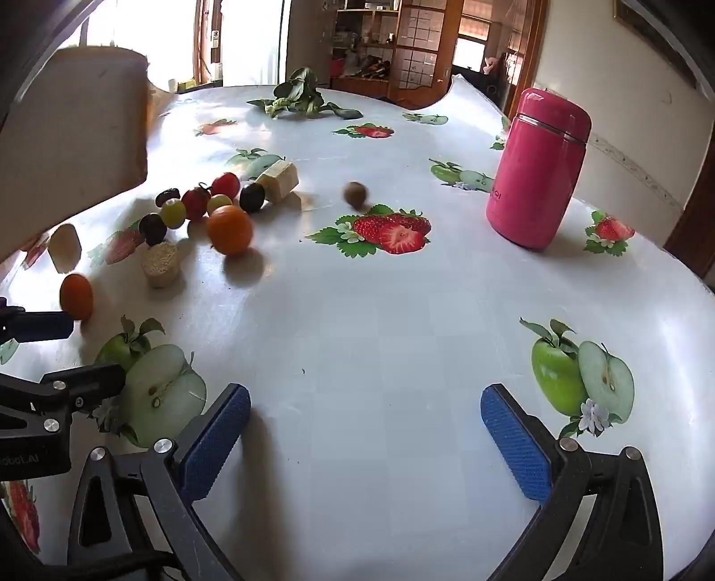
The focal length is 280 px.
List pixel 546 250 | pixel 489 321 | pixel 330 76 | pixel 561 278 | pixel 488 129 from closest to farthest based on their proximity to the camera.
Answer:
pixel 489 321 → pixel 561 278 → pixel 546 250 → pixel 488 129 → pixel 330 76

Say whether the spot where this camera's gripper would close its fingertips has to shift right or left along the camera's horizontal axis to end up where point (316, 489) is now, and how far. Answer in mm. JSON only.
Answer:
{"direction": "left", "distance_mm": 19}

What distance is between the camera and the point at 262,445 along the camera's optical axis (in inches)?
3.75

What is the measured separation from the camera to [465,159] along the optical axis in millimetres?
333

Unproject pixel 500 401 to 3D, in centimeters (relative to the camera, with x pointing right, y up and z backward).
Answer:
(5.1, -3.5, -9.1)

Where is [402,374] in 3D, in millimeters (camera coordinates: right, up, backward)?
(17, -30, -122)

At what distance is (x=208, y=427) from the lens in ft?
0.24

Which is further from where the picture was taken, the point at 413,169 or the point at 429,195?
the point at 413,169

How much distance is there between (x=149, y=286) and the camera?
0.15 metres

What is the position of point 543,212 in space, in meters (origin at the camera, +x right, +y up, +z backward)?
(0.142, 0.076, -0.175)

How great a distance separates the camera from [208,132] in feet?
1.04

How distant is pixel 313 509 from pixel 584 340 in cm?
17.8

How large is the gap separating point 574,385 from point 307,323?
0.15m

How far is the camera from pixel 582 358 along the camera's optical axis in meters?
0.13

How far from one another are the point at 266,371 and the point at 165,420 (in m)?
0.06

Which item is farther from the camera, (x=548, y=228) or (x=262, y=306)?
(x=548, y=228)

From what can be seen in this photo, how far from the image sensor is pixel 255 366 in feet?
0.39

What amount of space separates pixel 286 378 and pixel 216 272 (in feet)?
0.32

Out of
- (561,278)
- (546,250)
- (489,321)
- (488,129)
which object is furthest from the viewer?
(488,129)

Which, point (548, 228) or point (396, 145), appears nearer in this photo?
point (548, 228)

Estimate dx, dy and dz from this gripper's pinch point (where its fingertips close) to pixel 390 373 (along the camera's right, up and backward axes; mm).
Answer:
(11, 7, 7)

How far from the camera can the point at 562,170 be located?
0.15 m

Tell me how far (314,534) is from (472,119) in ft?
1.93

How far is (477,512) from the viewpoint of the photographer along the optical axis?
7.8cm

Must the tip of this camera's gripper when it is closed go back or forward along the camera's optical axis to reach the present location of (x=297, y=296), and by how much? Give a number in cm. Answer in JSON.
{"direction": "forward", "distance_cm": 2.3}

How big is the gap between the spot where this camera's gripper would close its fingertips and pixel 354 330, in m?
0.03

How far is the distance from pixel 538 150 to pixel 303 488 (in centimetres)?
24.6
